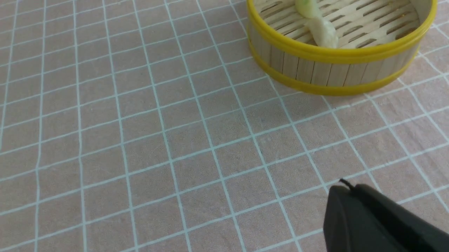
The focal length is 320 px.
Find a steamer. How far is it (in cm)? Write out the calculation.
Pixel: (336, 66)
Edge pixels: (250, 47), (419, 47)
Apparent span = 419 - 250 = 169 px
True span ≈ 19.3 cm
Depth = focal length · true span / apparent span = 320 · 19.3 / 169 = 36.5 cm
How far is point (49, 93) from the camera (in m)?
0.42
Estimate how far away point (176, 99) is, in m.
0.40
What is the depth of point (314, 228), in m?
0.30
